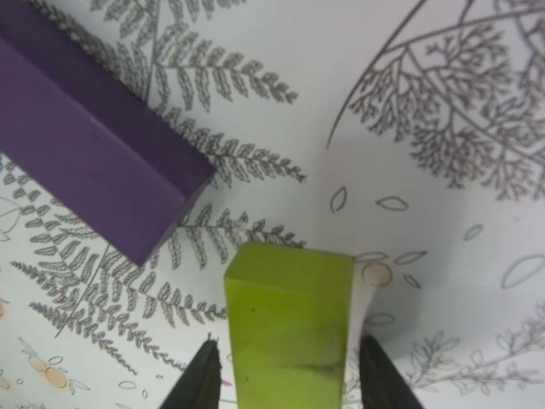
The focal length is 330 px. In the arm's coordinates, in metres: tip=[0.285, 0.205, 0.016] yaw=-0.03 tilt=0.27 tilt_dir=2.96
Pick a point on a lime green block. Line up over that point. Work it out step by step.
Lime green block: pixel (288, 288)
Where the gripper would land: (287, 357)
Error right in the image ≈ 0.002 m
Error up in the image ≈ 0.029 m
Image right, in the arm's axes = (cos(yaw), sin(yaw)) = (cos(-0.03), sin(-0.03)) = (1.000, -0.030)
Image up, in the arm's axes = (-sin(yaw), cos(yaw)) = (0.030, 1.000)
Move = error right · image right + error up · image up = 0.002 · (1.000, -0.030) + 0.029 · (0.030, 1.000) = (0.003, 0.029) m
New position = tip + move = (0.285, 0.205) + (0.003, 0.029) = (0.288, 0.234) m
Distance to move = √(0.003² + 0.029²) = 0.029 m
Lined up before the move (within 0.02 m)? 0.029 ≥ 0.02, so no
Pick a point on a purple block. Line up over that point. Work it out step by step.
Purple block: pixel (27, 88)
Where the gripper would land: (287, 357)
Error right in the image ≈ -0.055 m
Error up in the image ≈ 0.071 m
Image right, in the arm's axes = (cos(yaw), sin(yaw)) = (cos(-0.03), sin(-0.03)) = (1.000, -0.030)
Image up, in the arm's axes = (-sin(yaw), cos(yaw)) = (0.030, 1.000)
Move = error right · image right + error up · image up = -0.055 · (1.000, -0.030) + 0.071 · (0.030, 1.000) = (-0.053, 0.073) m
New position = tip + move = (0.285, 0.205) + (-0.053, 0.073) = (0.232, 0.278) m
Distance to move = √((-0.053)² + 0.073²) = 0.090 m
Lined up before the move (within 0.02 m)? 0.090 ≥ 0.02, so no
